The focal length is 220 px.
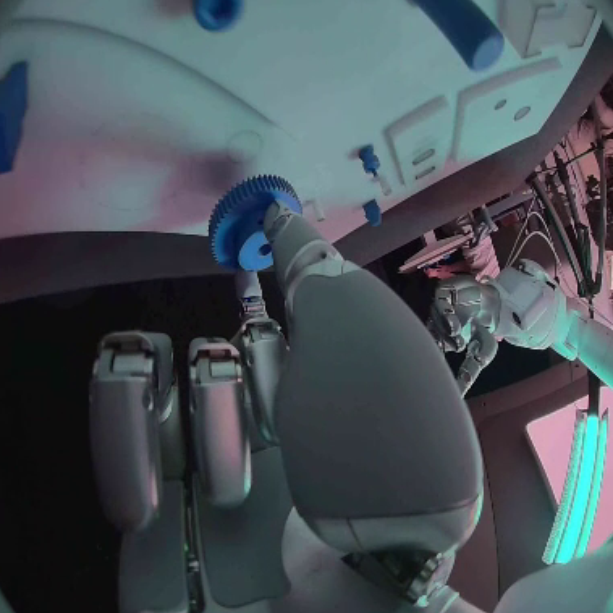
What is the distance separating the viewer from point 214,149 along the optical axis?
10.5 centimetres

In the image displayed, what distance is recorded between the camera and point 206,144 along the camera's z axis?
0.325ft

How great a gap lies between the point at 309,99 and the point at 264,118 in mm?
26

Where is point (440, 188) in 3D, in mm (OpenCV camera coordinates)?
(211, -151, 288)

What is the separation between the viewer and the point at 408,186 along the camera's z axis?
23.1 centimetres

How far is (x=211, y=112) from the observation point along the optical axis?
0.083 m

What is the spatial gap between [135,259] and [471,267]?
208.4 cm

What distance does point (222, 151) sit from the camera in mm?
109

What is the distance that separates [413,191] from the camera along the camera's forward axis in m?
0.267

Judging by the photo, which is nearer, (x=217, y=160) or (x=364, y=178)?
(x=217, y=160)

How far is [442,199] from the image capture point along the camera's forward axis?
0.342 meters

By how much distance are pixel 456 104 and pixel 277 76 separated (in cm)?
14.5

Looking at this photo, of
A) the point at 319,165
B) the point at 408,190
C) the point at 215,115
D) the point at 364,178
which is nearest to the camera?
the point at 215,115

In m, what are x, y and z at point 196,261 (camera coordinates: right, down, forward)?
(-0.127, -0.043, 0.231)

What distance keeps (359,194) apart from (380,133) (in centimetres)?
8.7

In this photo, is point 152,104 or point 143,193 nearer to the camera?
point 152,104

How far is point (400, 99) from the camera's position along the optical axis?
4.44 inches
